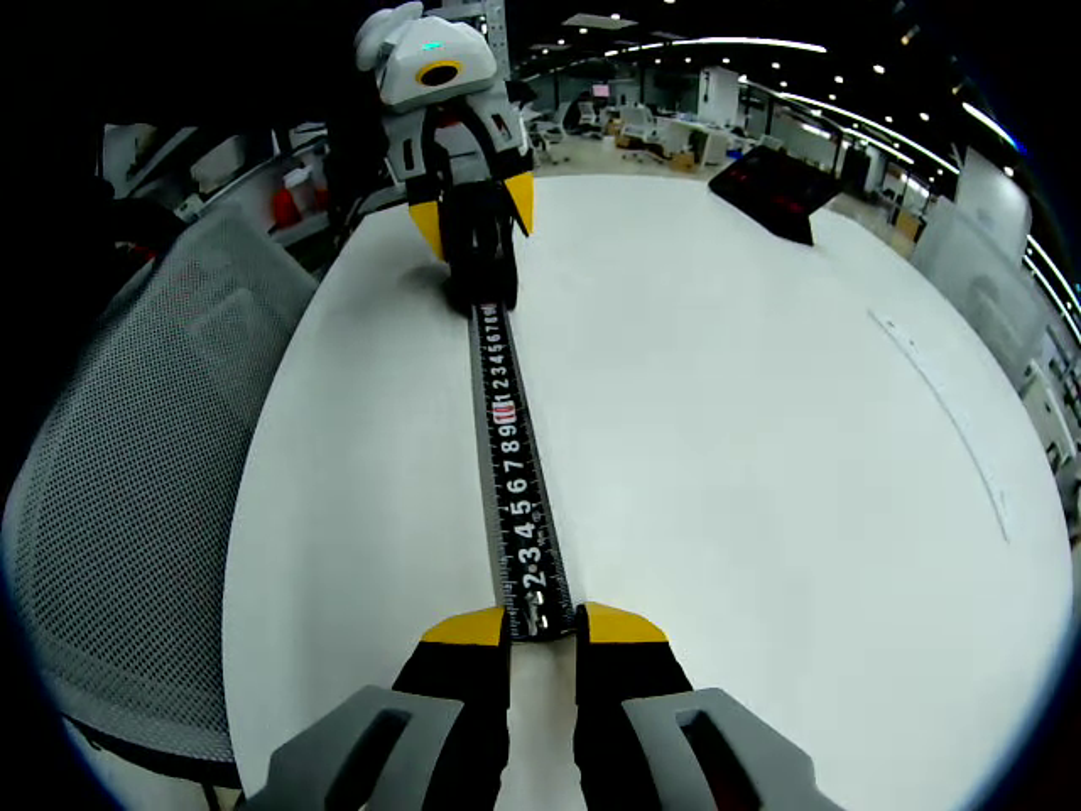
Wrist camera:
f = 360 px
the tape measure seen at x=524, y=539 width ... 0.026 m.
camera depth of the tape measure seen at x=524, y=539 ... 0.135 m.
